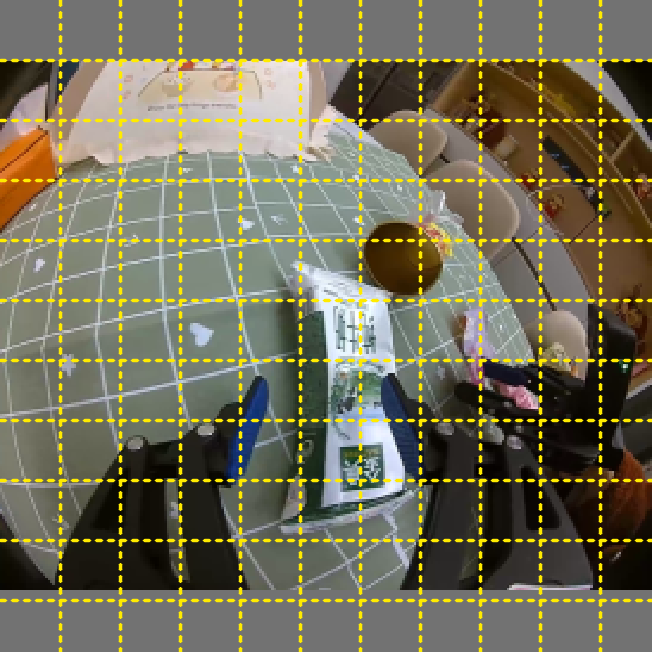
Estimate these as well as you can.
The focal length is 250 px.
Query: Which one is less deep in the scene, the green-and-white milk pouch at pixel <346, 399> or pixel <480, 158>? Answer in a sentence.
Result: The green-and-white milk pouch at pixel <346, 399> is the nearer one.
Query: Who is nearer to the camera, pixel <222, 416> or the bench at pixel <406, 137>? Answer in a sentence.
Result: Pixel <222, 416> is in front.
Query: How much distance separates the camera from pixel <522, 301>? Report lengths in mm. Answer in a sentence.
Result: The depth is 821 mm.
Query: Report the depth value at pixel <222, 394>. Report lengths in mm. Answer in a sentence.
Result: I'd estimate 135 mm.
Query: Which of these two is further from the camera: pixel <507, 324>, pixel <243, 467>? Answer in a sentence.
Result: It's pixel <507, 324>.
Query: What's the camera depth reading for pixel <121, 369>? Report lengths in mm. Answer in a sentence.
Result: It's about 112 mm away.
